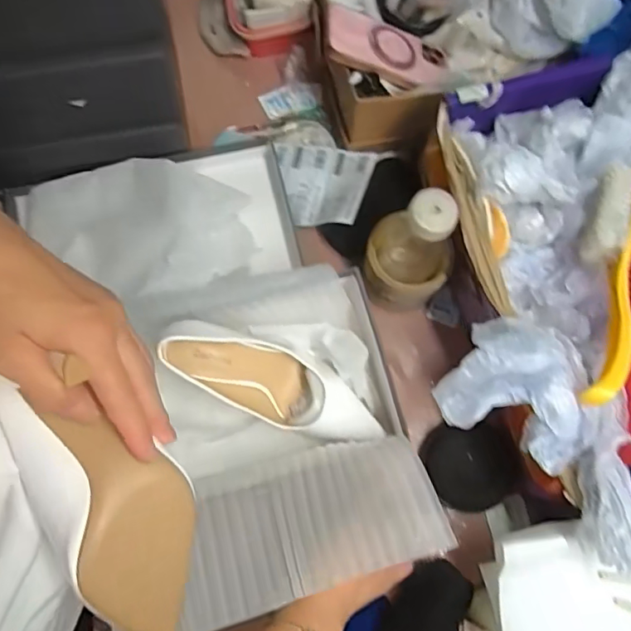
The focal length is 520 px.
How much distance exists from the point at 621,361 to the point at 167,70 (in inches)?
17.85

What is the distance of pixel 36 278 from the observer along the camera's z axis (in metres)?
0.280

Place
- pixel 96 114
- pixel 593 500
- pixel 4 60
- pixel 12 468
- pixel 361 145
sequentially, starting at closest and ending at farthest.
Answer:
pixel 12 468, pixel 593 500, pixel 4 60, pixel 96 114, pixel 361 145

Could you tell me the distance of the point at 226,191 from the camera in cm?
48.3

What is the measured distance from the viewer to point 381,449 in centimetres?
47.8

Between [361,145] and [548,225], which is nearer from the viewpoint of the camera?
[548,225]

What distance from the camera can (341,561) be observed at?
402mm

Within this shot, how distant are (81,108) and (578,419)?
519 millimetres

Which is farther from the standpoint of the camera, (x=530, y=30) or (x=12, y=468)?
(x=530, y=30)

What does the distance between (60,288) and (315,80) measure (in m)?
0.490

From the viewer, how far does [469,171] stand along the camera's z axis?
1.572 ft

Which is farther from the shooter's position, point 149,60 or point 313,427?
point 313,427

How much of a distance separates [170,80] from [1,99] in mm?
152

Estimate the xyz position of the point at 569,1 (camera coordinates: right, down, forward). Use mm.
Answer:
(249, -308, 512)

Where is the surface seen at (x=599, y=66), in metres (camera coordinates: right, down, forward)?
(0.272, -0.237, 0.497)

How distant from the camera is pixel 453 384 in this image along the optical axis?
0.414 metres

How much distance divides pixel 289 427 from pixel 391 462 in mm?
117

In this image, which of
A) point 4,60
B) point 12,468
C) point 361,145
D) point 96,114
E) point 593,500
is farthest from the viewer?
point 361,145

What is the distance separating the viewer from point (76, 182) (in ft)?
1.829

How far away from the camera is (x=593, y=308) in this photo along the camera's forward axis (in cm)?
48.9

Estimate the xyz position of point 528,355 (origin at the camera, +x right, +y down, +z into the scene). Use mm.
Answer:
(159, 30, 386)

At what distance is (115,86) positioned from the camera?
1.590 ft

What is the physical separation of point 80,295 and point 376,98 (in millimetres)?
379
